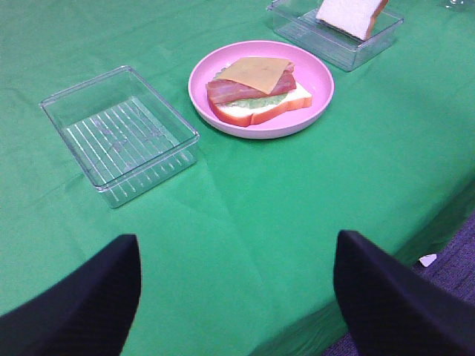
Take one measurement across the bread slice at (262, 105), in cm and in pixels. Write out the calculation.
Actual span ≈ 13.9 cm
Edge pixels: (216, 115), (311, 96)
Span in pixels = √((311 − 216)² + (115 − 96)²) = 97 px
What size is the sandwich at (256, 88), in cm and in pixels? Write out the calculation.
Actual span ≈ 12.8 cm
Edge pixels: (210, 105), (292, 76)
Span in pixels = √((292 − 210)² + (105 − 76)²) = 87 px
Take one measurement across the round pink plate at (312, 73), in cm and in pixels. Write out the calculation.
Actual span ≈ 20.7 cm
Edge pixels: (188, 89), (333, 89)
Span in pixels = 333 − 188 = 145 px
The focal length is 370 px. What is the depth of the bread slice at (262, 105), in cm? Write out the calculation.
Depth = focal length × actual span ÷ span in pixels = 370 × 13.9 ÷ 97 = 53.0 cm
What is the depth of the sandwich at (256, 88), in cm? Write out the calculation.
Depth = focal length × actual span ÷ span in pixels = 370 × 12.8 ÷ 87 = 54.4 cm
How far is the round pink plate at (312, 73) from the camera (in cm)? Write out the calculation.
Depth = focal length × actual span ÷ span in pixels = 370 × 20.7 ÷ 145 = 52.8 cm
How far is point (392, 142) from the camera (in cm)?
49.2
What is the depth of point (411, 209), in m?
0.428
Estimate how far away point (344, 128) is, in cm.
50.9
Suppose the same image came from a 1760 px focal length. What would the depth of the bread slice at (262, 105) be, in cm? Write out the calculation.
Depth = focal length × actual span ÷ span in pixels = 1760 × 13.9 ÷ 97 = 252.2 cm
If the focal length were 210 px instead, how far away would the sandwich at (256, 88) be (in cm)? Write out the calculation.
Depth = focal length × actual span ÷ span in pixels = 210 × 12.8 ÷ 87 = 30.9 cm
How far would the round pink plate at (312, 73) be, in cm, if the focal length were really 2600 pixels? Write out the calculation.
Depth = focal length × actual span ÷ span in pixels = 2600 × 20.7 ÷ 145 = 371.2 cm
